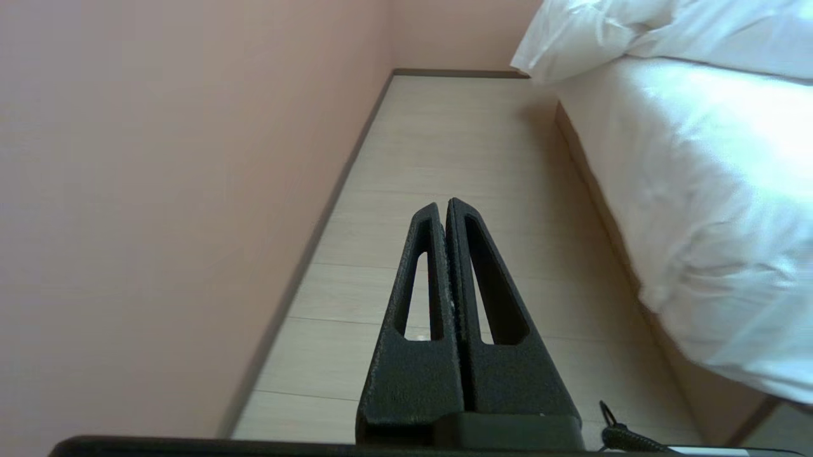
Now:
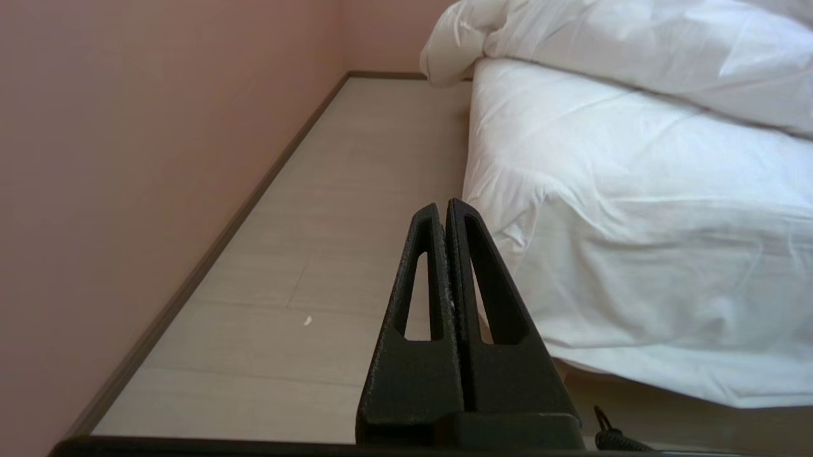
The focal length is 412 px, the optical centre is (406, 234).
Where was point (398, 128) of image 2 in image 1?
[459, 129]
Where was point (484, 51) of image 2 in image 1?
[628, 50]
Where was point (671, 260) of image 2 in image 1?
out of view
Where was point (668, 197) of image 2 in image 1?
out of view
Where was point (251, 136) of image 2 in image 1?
[329, 140]
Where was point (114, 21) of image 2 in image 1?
[237, 20]
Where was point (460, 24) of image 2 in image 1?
[605, 21]
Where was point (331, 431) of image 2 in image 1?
out of view
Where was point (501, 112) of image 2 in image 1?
[710, 122]
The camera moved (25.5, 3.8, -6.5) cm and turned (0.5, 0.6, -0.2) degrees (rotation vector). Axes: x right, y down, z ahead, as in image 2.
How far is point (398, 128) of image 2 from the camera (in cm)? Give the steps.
In image 1: (459, 129)
Lens distortion: small
Without the rotation = (459, 129) rotated by (-0.5, -0.6, 0.2) degrees = (455, 133)
Parallax in x = 455 − 398 = 57 px
Pixels from centre = 455 − 406 = 49 px
Depth = (focal length × move right − pixels from centre × move ahead) ÷ parallax = (412 × 25.5 − 49 × (-6.5)) ÷ 57 = (10506 − (-318.5)) ÷ 57 = 10824.5 ÷ 57 = 189.9 cm
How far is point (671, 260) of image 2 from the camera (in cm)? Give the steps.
In image 1: out of view, so can't triangulate
Depth by eye ≈ 46.9 cm
